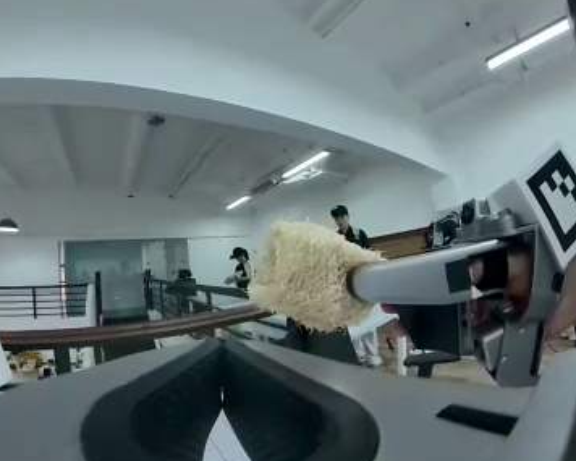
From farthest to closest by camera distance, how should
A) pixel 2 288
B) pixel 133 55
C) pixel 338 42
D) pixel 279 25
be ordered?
1. pixel 2 288
2. pixel 338 42
3. pixel 279 25
4. pixel 133 55

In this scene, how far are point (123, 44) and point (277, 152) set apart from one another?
434.9cm

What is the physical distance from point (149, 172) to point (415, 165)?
198.83 inches

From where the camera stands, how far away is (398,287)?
15.1cm

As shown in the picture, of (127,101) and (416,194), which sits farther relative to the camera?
(416,194)

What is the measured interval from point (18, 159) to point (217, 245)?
523.5 centimetres

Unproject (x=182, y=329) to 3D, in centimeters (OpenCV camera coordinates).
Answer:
(-46.1, 46.0, 99.8)

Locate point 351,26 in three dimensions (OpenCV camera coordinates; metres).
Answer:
(0.858, -2.269, 2.354)

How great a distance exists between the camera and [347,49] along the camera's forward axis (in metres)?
2.583

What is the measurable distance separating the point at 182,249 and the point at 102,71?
5.786 m

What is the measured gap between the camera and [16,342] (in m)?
0.529

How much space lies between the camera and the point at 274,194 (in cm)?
671.0

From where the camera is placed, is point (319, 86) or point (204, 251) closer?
point (319, 86)

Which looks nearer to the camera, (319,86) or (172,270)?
(319,86)

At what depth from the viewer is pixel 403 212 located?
4.956 meters

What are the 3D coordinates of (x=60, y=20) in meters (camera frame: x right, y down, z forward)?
(-1.184, -1.225, 0.707)

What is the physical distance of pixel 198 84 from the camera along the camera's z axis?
48.38 inches

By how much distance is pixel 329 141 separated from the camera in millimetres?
2165

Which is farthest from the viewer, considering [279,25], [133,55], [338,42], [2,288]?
[2,288]

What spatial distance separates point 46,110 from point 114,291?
4694 mm

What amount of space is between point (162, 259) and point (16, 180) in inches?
166.98

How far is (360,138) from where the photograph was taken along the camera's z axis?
2.270m

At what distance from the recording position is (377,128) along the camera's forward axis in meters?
2.590
